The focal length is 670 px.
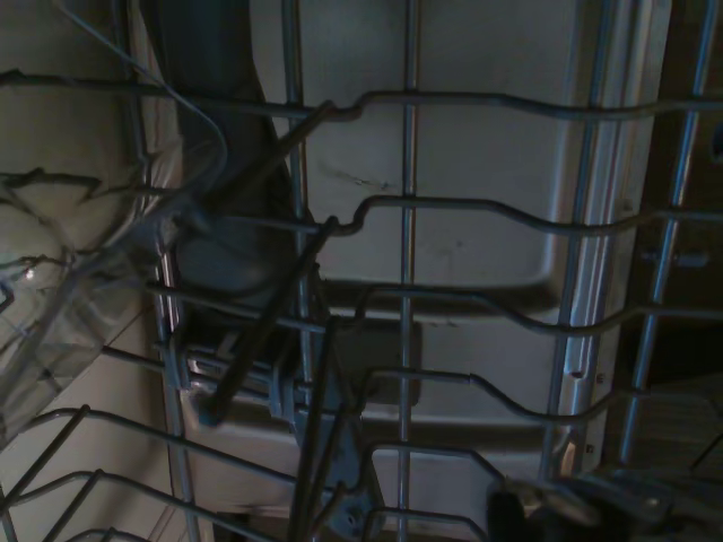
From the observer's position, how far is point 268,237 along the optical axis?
0.686 feet

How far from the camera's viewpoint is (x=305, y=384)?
0.215m
